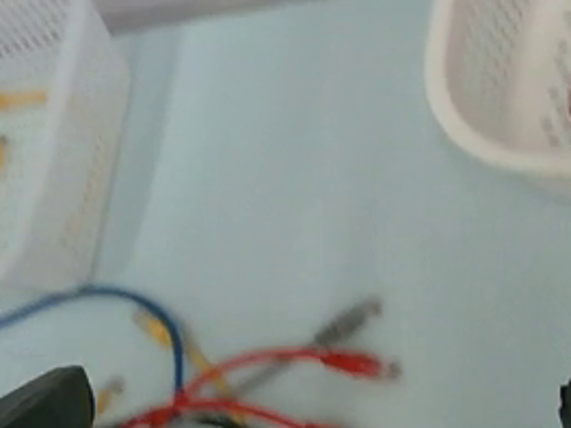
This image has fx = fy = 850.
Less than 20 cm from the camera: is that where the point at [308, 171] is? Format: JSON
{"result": false}
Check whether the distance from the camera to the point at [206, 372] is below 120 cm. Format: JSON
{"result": true}
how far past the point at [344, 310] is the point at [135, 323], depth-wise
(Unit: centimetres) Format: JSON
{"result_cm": 7.7}
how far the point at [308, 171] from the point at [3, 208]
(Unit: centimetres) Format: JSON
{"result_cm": 27.7}
